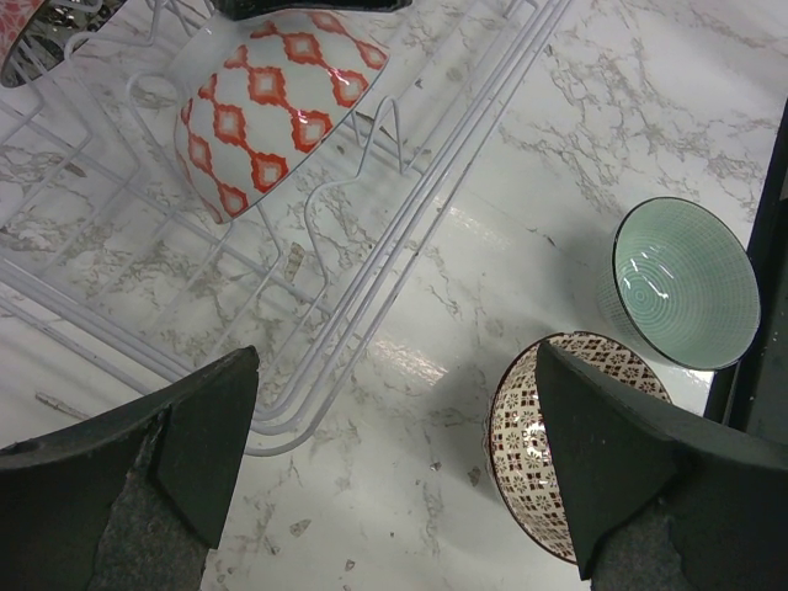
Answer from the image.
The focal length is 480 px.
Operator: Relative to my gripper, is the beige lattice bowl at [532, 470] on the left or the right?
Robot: Right
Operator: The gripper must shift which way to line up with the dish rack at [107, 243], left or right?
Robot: Left
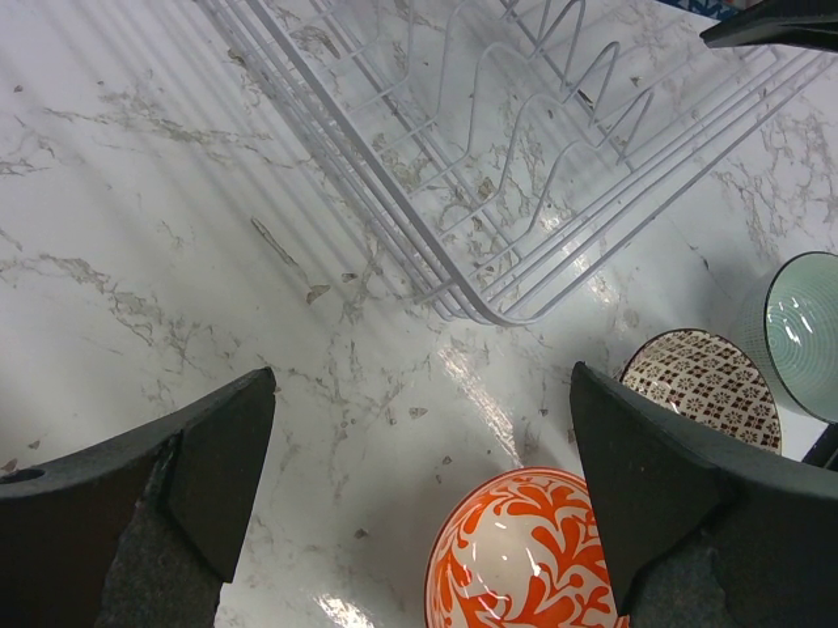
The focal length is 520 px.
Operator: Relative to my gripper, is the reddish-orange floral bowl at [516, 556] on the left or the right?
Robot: Right
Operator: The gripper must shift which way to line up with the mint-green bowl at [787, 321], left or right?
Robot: Right
